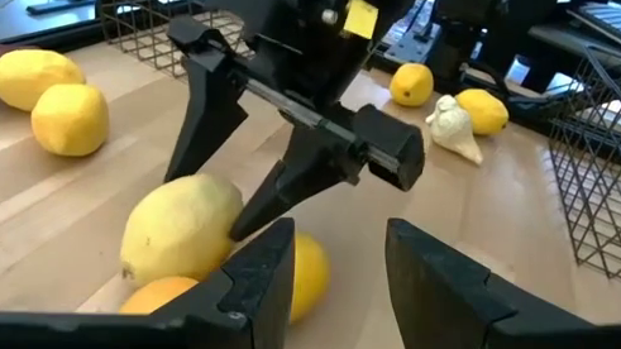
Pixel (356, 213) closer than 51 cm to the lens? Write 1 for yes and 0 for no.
1

